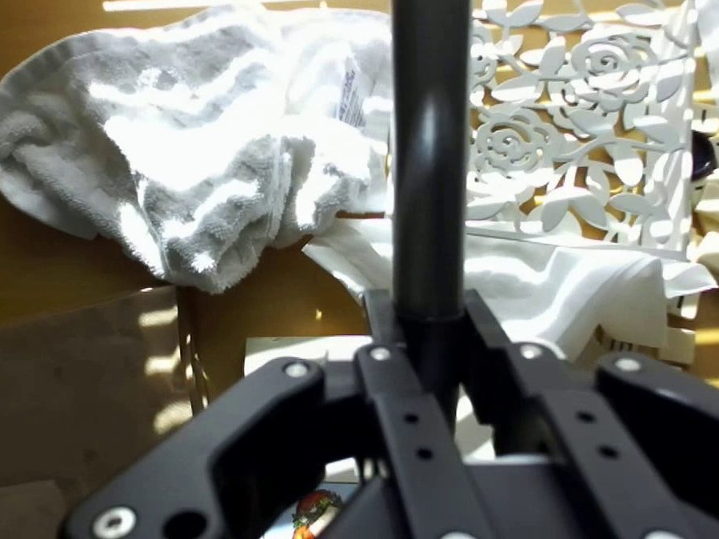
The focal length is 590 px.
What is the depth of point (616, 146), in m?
0.314
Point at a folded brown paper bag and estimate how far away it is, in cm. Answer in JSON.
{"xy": [20, 411], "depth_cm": 31.8}
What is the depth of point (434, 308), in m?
0.146
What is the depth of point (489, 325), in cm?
14.3
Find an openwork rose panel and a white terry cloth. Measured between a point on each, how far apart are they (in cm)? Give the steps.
Openwork rose panel: at (605, 64), depth ≈ 32.5 cm
White terry cloth: at (196, 140), depth ≈ 30.5 cm
Difference in the image plane ≈ 22.7 cm
Depth difference = 32.5 - 30.5 = 2.0 cm
Straight-line distance = √(difference in the image plane² + depth difference²) = √(22.7² + 2.0²) = 22.8 cm
